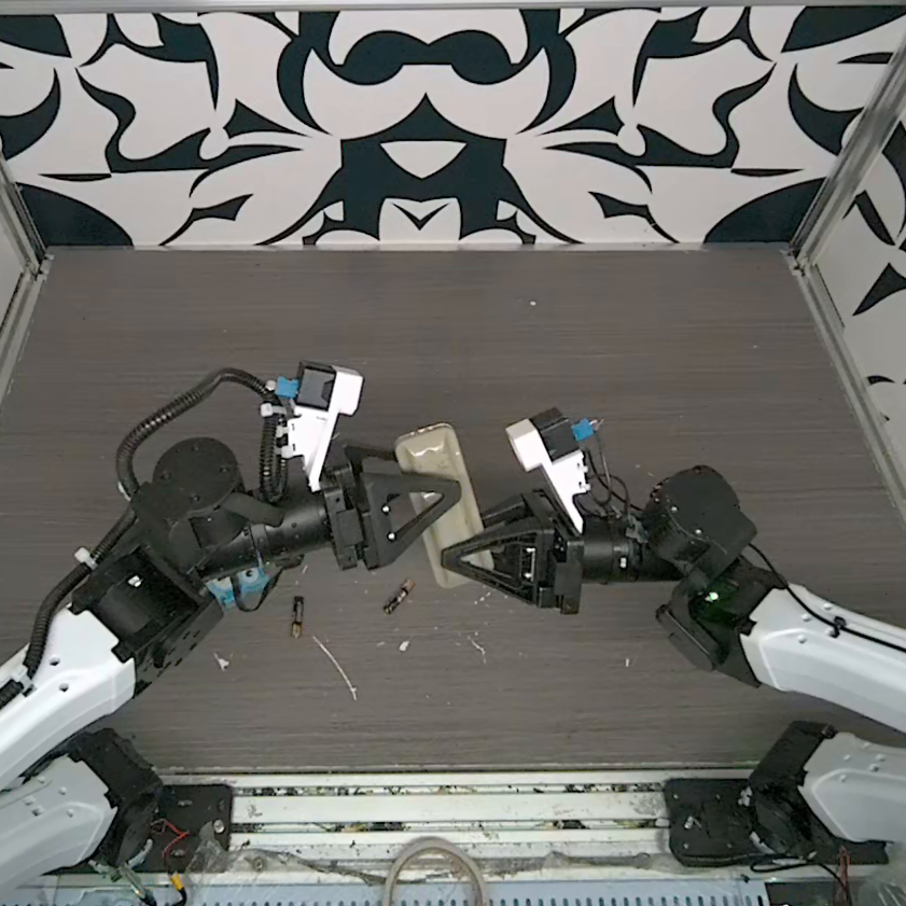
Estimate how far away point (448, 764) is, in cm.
79.2
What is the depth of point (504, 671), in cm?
85.0
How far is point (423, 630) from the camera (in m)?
0.87
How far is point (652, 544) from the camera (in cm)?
62.3
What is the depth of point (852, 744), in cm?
63.8
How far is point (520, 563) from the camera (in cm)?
63.9
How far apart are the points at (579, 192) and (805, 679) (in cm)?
78.2
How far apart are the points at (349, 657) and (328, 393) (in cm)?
38.9
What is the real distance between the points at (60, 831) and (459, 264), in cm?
89.9
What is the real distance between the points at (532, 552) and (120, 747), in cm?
38.5
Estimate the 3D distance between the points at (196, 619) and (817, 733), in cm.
51.5
